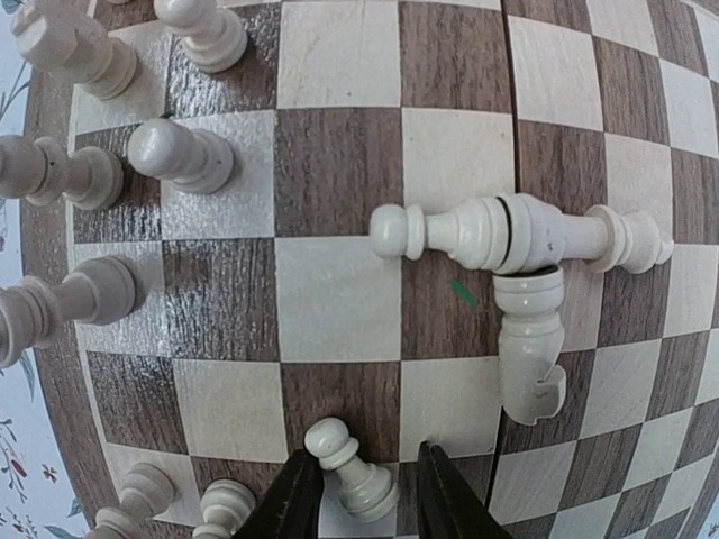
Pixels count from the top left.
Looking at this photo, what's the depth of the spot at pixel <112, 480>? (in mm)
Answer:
Approx. 94 millimetres
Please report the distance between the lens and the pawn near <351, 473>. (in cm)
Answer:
Approx. 9.0 centimetres
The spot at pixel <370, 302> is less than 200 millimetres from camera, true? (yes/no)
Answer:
Yes
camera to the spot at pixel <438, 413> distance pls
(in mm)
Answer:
Approx. 94 millimetres
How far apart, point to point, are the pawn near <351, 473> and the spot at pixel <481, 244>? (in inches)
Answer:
Approx. 2.6 inches
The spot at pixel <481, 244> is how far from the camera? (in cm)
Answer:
Approx. 7.4 centimetres
